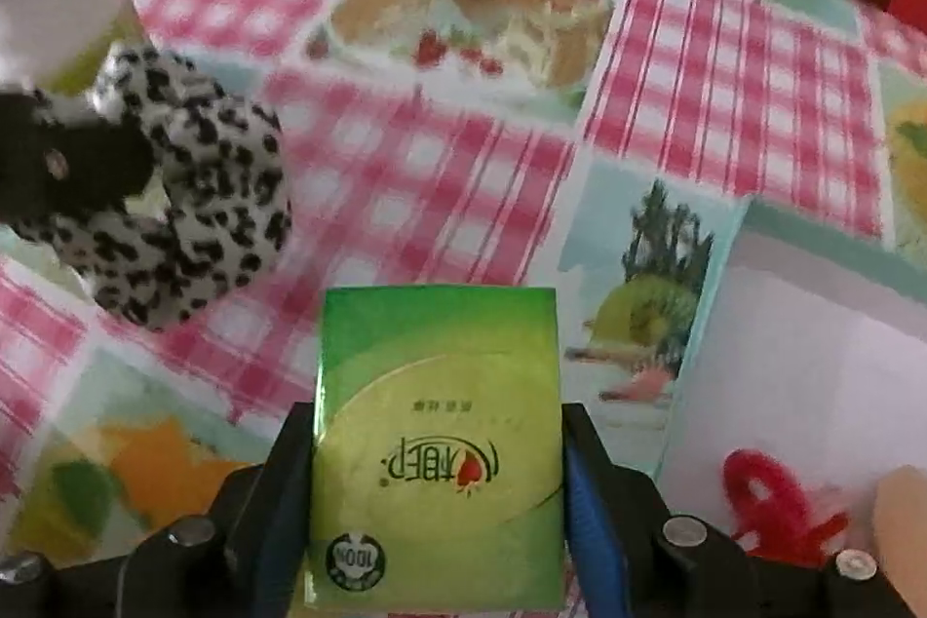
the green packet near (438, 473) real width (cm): 4
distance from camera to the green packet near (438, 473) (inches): 4
